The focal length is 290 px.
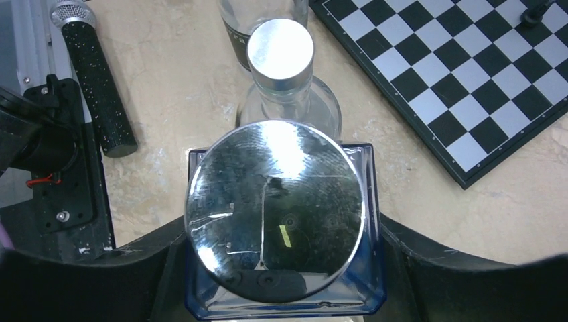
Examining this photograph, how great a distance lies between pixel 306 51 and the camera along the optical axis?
0.140 meters

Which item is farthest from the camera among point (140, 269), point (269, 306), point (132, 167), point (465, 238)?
point (132, 167)

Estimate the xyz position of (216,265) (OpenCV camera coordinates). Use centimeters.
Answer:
(-2.0, 2.8, 8.1)

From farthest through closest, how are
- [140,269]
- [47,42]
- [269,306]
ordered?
[47,42] → [269,306] → [140,269]

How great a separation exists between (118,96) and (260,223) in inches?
14.83

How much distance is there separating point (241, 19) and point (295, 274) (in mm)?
258

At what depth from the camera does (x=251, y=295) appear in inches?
3.12

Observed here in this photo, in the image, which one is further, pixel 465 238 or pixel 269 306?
pixel 465 238

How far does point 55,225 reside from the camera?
1.154ft

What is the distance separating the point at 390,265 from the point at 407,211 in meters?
0.295

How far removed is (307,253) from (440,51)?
1.273 ft

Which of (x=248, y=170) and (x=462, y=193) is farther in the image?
(x=462, y=193)

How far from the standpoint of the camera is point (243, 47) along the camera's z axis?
0.313 meters

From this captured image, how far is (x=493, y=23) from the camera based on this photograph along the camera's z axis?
380 mm

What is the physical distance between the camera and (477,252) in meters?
0.342

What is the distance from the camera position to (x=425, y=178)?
1.189 feet

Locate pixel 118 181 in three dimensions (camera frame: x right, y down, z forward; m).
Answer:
(-0.221, 0.021, 0.374)

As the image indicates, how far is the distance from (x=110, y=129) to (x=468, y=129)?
1.438 ft

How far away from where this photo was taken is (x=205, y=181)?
87 mm

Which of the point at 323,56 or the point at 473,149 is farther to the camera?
the point at 323,56

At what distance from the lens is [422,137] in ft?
1.164

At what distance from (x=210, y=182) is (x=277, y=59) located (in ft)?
0.257

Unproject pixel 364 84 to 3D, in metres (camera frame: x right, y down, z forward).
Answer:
(0.100, -0.108, 0.390)
